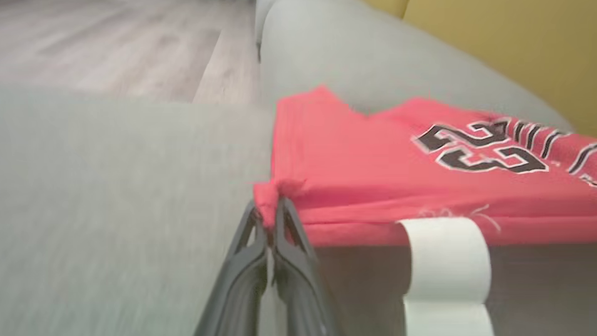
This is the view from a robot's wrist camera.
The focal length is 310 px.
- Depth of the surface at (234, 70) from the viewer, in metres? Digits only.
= 1.453
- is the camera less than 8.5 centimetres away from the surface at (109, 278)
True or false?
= false
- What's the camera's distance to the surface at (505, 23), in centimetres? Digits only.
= 88.7
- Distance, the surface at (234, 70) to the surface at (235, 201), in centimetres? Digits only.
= 138.7
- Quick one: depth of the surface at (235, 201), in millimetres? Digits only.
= 180
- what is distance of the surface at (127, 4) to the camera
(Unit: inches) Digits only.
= 86.2
